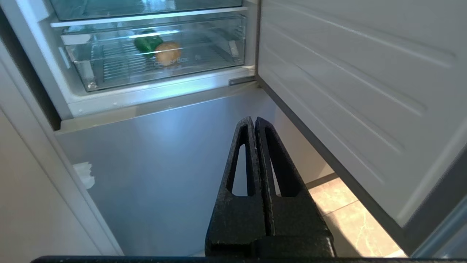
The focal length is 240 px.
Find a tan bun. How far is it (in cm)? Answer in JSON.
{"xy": [168, 53], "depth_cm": 65.8}
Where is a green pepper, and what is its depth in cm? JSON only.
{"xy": [147, 42], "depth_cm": 62.2}
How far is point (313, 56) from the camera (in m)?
0.43
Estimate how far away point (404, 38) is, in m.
0.26
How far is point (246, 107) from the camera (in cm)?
74.4
